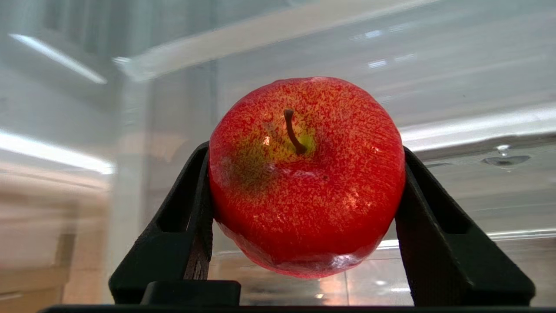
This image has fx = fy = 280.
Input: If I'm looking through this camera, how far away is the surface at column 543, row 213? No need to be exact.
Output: It's roughly 20 cm from the lens.
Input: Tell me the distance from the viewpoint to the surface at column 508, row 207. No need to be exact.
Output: Estimated at 20 cm.
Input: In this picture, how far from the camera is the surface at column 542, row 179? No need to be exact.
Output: Roughly 20 cm.
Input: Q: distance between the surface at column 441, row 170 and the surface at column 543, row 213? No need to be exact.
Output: Around 7 cm.
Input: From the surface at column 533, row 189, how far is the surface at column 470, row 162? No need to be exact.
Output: It's about 4 cm.
